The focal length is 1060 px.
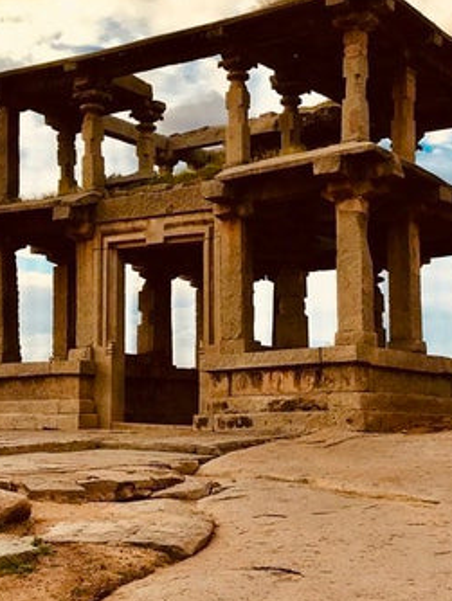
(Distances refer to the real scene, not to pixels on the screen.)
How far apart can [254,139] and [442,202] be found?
16.7 feet

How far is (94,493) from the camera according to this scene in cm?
834

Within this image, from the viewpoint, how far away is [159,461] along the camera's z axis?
9.86 metres

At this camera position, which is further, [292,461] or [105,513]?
[292,461]

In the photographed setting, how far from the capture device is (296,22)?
14782mm

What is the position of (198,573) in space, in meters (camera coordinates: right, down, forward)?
(-0.15, 1.48, 5.70)

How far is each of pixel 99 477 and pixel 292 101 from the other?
32.6 ft

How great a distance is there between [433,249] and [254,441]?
834cm

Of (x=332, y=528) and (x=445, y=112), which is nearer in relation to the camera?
(x=332, y=528)

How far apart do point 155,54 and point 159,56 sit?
6 centimetres

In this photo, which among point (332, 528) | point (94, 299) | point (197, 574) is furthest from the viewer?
point (94, 299)

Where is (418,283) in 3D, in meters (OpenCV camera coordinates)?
(2.79, -0.25, 15.25)

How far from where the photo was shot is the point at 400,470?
29.5 ft

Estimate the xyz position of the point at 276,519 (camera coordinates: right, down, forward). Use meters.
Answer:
(0.34, 1.46, 7.03)

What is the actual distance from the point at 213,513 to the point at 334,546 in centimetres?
151

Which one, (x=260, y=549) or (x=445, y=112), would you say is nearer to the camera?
(x=260, y=549)

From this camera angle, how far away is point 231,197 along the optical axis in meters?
15.1

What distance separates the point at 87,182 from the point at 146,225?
4.70 feet

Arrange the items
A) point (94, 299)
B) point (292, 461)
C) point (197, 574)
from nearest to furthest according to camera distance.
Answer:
point (197, 574), point (292, 461), point (94, 299)

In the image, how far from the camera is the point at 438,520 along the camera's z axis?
22.1ft

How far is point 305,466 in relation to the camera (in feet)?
30.7

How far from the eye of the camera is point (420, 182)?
14467 mm

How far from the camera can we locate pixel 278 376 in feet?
45.2
